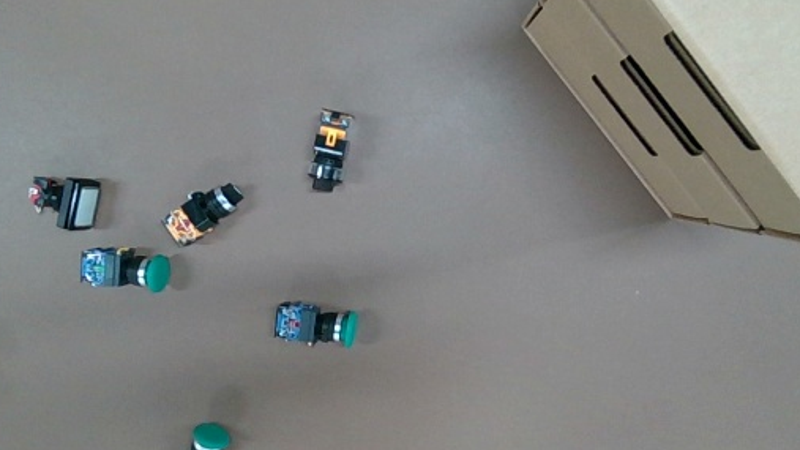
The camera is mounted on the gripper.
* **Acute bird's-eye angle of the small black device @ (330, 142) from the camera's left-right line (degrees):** 77
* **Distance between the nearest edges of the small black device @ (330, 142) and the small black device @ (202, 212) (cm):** 6.9
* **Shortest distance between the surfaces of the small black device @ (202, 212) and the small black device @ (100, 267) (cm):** 2.2
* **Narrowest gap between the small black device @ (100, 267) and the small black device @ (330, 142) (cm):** 16.5
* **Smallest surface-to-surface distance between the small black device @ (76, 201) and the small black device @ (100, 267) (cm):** 2.0
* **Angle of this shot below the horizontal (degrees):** 85
